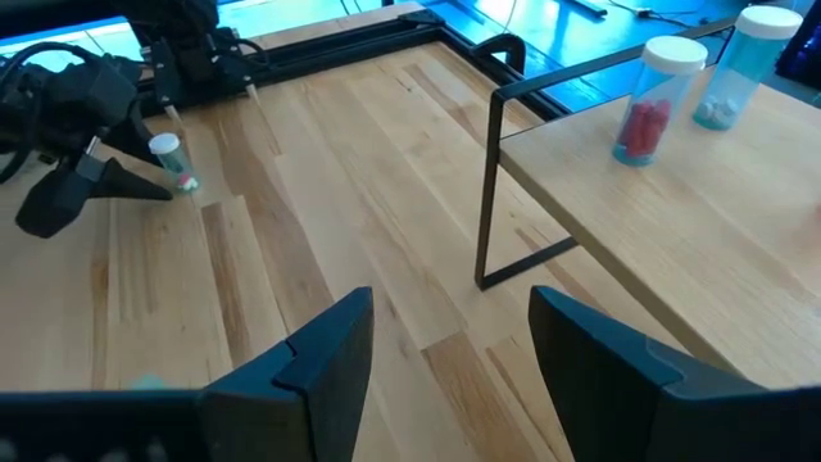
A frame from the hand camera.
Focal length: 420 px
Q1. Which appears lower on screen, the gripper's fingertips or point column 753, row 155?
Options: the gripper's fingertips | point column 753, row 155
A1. the gripper's fingertips

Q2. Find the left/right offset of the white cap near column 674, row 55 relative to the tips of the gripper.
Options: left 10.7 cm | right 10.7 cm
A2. right 10.7 cm

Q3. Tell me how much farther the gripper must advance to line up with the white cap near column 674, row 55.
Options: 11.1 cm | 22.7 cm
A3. 11.1 cm

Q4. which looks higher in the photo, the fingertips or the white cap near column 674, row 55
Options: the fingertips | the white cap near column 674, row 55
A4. the white cap near column 674, row 55

